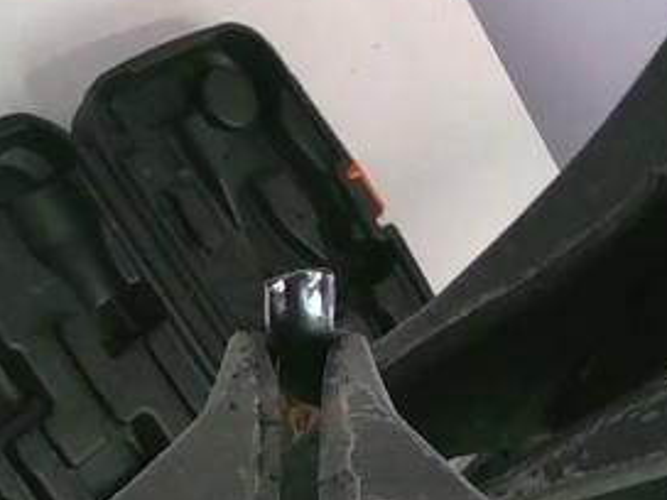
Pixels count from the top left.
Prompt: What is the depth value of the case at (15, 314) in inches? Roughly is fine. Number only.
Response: 15

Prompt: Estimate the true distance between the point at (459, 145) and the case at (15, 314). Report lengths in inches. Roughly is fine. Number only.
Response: 15

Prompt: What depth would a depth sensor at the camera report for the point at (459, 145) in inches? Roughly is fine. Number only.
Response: 27

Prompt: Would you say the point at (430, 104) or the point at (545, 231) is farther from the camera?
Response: point at (430, 104)

